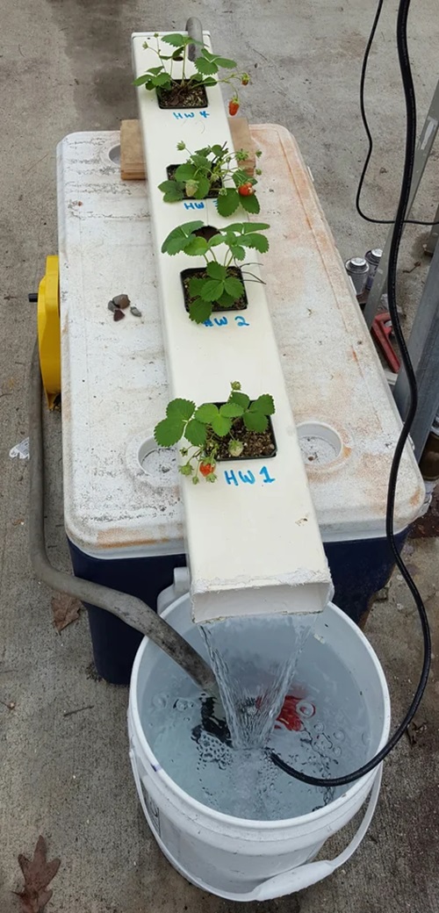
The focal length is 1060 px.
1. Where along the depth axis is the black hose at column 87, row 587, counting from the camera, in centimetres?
132 centimetres
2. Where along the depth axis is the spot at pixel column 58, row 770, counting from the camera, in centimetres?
156 centimetres
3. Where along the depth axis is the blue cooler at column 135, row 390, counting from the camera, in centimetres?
139 centimetres
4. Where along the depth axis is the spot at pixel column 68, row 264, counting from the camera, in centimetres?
152 centimetres
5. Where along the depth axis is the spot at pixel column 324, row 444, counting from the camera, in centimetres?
139 centimetres
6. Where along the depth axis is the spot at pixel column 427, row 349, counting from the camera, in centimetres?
143 centimetres
